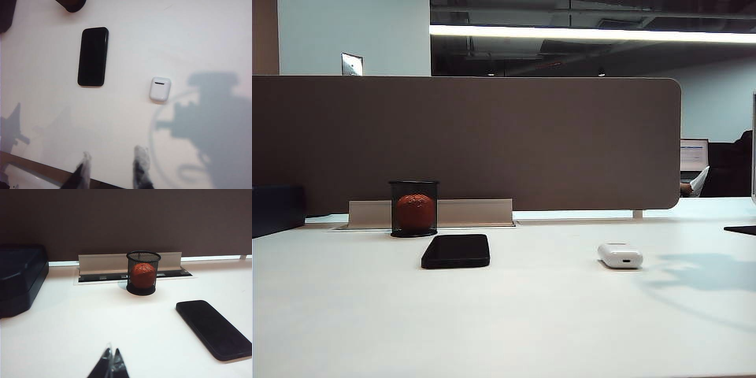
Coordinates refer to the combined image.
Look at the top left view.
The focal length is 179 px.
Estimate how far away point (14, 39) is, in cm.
63.8
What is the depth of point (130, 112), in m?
0.441
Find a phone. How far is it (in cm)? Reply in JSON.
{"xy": [93, 56], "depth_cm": 49.1}
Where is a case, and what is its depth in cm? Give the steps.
Pixel: (159, 88)
Opposite edges: (158, 101), (161, 77)
Apparent span = sqrt((161 - 158)^2 + (101 - 77)^2) = 24 px
Actual span: about 5.5 cm
Depth = focal length * actual span / apparent span = 179 * 5.5 / 24 = 41.0 cm
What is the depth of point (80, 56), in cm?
50.8
